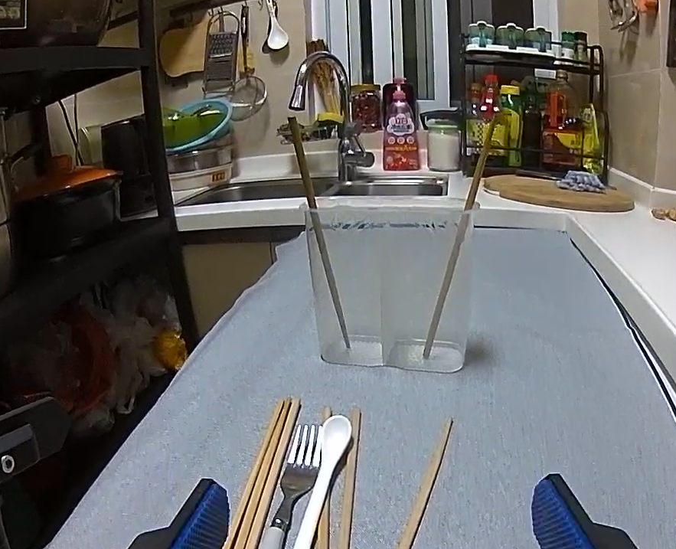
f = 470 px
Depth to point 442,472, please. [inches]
11.8 in
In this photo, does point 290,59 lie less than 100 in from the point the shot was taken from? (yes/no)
yes
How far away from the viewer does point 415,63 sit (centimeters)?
141.3 cm
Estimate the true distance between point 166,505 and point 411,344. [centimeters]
25.8 cm
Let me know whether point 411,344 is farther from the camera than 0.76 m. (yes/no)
no
